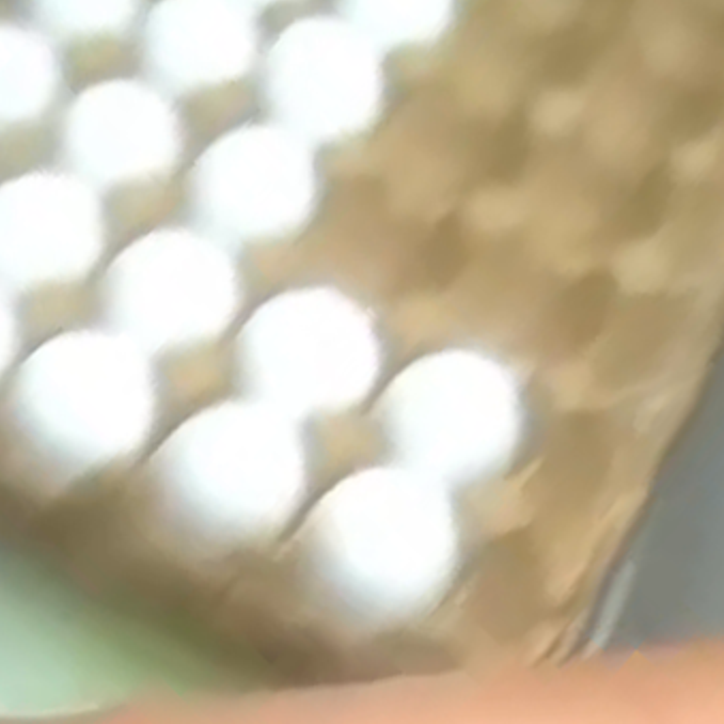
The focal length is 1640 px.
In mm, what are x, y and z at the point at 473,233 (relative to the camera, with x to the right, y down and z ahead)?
(35, -40, 520)

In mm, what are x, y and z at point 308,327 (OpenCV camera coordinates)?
(-16, -10, 489)

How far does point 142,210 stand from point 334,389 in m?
0.094

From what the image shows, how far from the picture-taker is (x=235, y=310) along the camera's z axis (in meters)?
0.497

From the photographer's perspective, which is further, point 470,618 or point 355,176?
point 355,176

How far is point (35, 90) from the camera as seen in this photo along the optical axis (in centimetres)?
56.1

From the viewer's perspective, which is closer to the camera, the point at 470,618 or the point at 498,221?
the point at 470,618

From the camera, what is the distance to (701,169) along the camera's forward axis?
21.26 inches

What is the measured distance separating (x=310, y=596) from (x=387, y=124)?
174 millimetres

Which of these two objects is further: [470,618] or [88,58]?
[88,58]

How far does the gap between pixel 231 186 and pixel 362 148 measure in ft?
0.163

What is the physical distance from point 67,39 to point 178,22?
39 mm

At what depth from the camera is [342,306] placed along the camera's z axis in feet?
1.613

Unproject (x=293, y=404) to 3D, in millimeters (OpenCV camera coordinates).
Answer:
(-20, 12, 476)

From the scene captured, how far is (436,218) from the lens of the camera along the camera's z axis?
0.547 m

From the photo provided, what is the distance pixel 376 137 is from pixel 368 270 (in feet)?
0.154

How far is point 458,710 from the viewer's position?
0.322 meters

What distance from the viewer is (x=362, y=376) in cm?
48.0

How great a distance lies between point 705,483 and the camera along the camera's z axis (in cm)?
158.2

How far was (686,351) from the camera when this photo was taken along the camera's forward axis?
1.822 ft

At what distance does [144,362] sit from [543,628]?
141 mm
